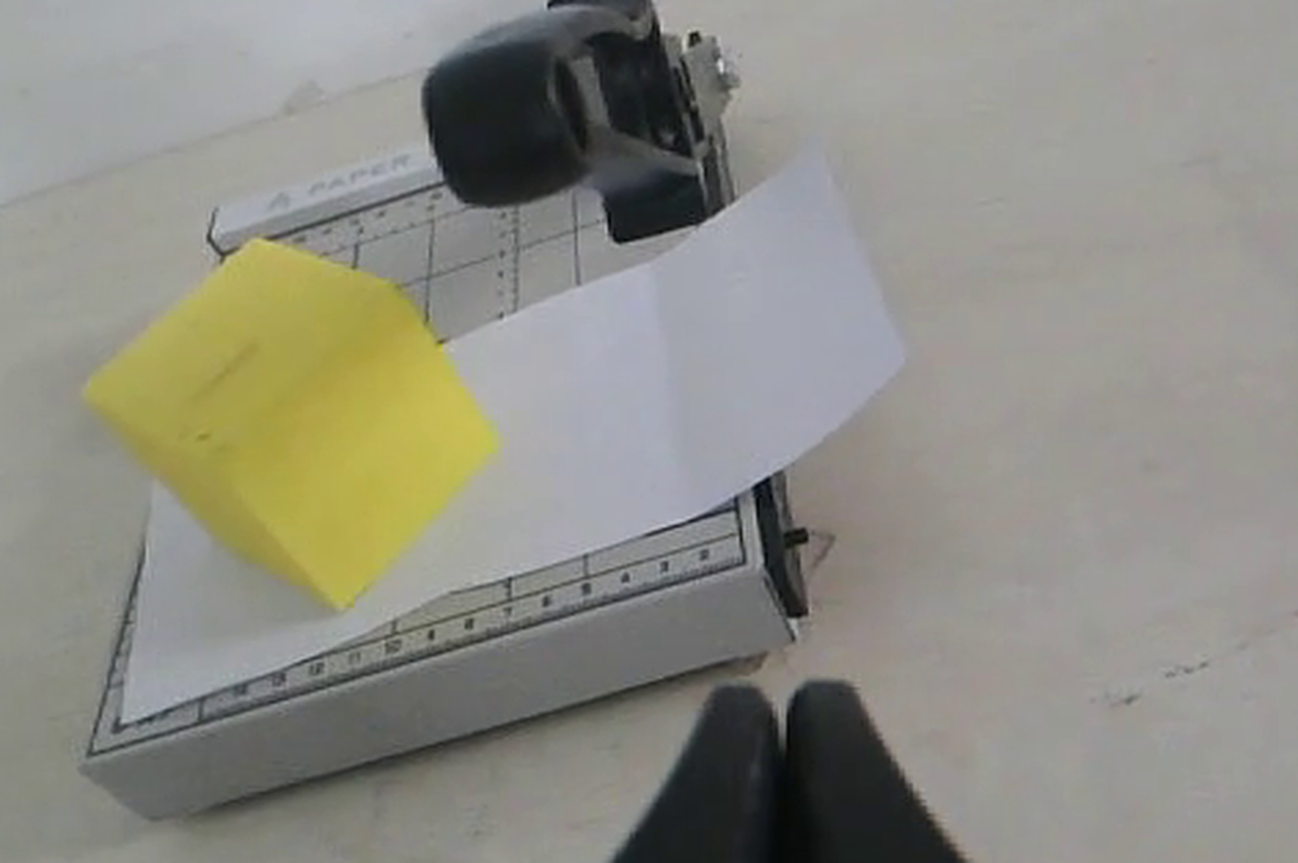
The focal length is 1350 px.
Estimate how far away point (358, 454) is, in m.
0.334
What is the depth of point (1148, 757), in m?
0.300
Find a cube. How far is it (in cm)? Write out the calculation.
Location: (290, 399)
Endpoints: (189, 295), (423, 528)
Apparent size = √((423 − 189)² + (528 − 295)²) = 330 px
Physical size ≈ 8.4 cm
Depth = focal length × physical size / apparent size = 1350 × 8.4 / 330 = 34.4 cm
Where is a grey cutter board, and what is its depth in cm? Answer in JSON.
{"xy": [675, 600], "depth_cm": 32.1}
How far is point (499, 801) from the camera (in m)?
0.340
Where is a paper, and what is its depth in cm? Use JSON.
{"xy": [664, 386], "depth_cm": 36.8}
